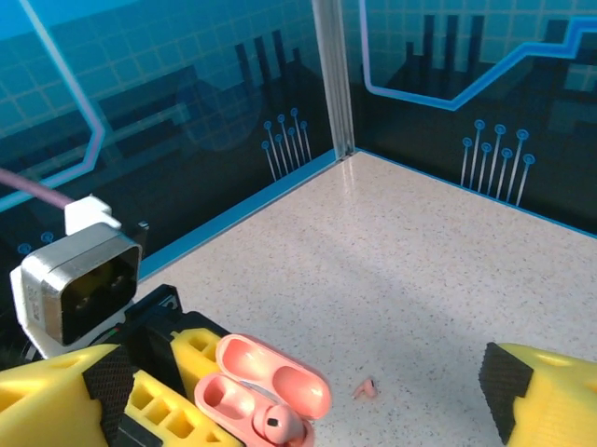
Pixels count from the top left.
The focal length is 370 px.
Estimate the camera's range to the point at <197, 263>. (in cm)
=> Around 68.1 cm.
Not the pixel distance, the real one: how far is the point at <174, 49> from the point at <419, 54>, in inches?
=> About 17.0 in apart.
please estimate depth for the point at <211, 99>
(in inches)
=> Its depth is about 27.3 in.
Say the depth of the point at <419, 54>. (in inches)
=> The point at <419, 54> sits about 26.0 in away.
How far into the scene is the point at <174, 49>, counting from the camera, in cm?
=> The point at <174, 49> sits about 61.8 cm away.
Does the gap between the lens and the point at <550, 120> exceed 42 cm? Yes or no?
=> Yes
